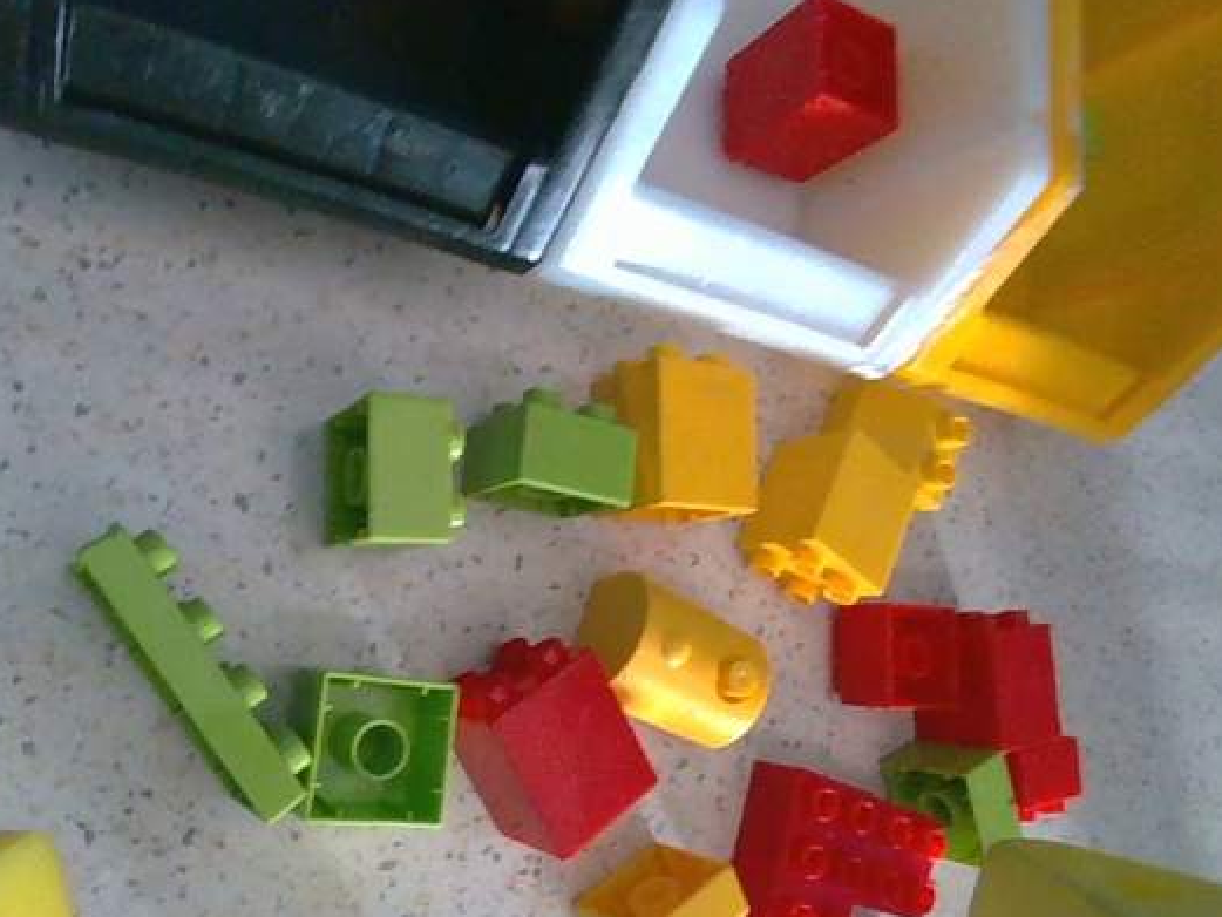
breadth of the scattered legos near (554, 749): 4.1 cm.
lens-to-scattered legos near (554, 749) distance: 20.7 cm.
